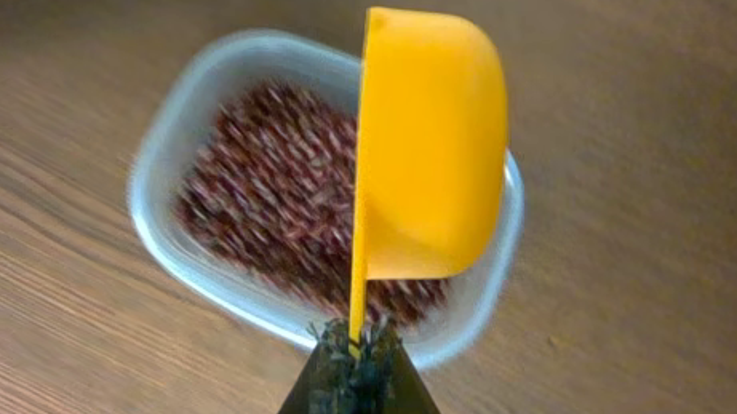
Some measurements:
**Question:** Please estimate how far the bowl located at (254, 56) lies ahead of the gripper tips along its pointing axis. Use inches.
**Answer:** Something like 6.4 in.

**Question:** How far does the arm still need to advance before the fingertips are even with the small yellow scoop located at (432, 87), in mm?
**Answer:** 25 mm or so.

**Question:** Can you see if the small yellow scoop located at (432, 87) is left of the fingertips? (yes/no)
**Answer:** no

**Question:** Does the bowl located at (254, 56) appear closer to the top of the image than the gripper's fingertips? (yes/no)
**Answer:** Yes.

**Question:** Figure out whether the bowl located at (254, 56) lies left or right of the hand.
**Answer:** From what I can see, left.

